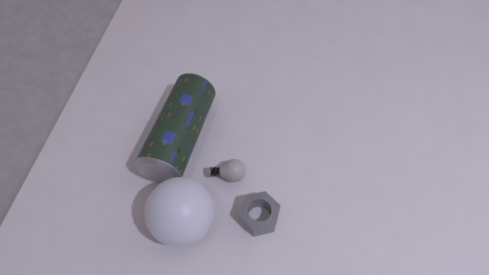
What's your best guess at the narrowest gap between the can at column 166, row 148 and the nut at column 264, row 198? 7.2 cm.
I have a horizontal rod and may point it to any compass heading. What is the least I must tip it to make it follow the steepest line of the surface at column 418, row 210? 0 degrees.
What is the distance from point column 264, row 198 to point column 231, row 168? 4.9 cm.
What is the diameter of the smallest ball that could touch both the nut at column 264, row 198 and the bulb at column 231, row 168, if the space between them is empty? 2.3 cm.
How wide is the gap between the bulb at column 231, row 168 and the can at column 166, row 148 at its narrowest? 2.5 cm.
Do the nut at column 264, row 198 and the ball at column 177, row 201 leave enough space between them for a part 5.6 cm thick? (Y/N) N.
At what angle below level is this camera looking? 55 degrees.
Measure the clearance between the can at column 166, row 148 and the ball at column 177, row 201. 0.7 cm.
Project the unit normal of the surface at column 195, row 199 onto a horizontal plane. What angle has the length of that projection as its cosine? 55 degrees.
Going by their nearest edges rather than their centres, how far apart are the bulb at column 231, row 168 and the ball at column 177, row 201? 2.5 cm.
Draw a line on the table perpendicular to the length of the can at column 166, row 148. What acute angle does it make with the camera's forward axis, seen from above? 76 degrees.
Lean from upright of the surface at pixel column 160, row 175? 0 degrees.
